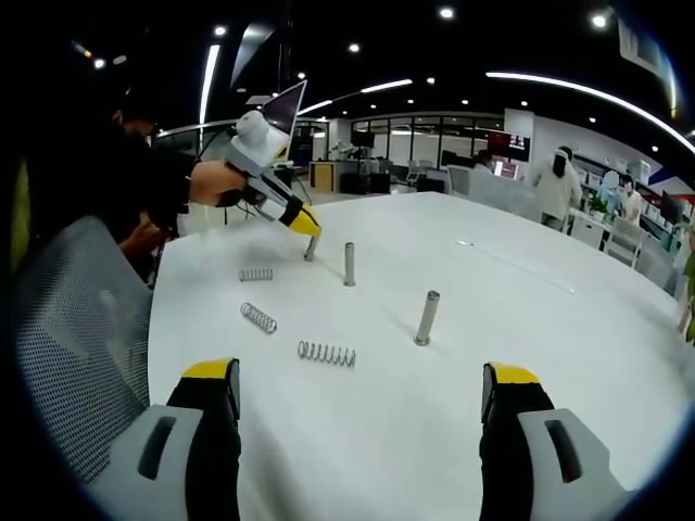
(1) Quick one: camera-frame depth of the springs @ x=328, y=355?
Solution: Approx. 19.8 cm.
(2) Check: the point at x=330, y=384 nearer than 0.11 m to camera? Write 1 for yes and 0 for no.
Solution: 0
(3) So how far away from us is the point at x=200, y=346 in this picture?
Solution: Approx. 18.8 cm.
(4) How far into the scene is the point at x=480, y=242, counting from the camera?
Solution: Approx. 47.9 cm.
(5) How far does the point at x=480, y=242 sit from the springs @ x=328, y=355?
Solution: Approx. 44.2 cm.
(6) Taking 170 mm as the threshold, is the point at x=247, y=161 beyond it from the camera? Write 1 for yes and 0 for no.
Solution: 1
